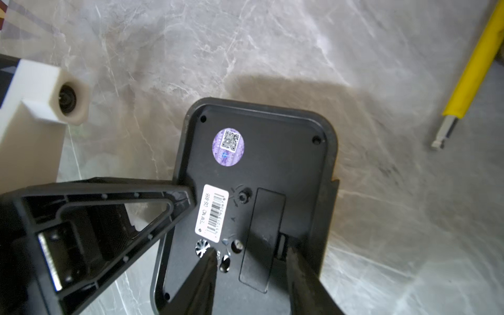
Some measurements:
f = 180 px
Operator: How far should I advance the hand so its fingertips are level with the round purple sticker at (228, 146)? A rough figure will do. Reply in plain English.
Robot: Projected onto the approach axis, the distance from the fingertips to the round purple sticker at (228, 146) comes to 5 centimetres.
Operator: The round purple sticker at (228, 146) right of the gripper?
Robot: no
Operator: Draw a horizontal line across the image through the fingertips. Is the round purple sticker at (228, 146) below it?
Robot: No.
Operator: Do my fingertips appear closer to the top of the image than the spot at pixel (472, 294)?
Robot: Yes.
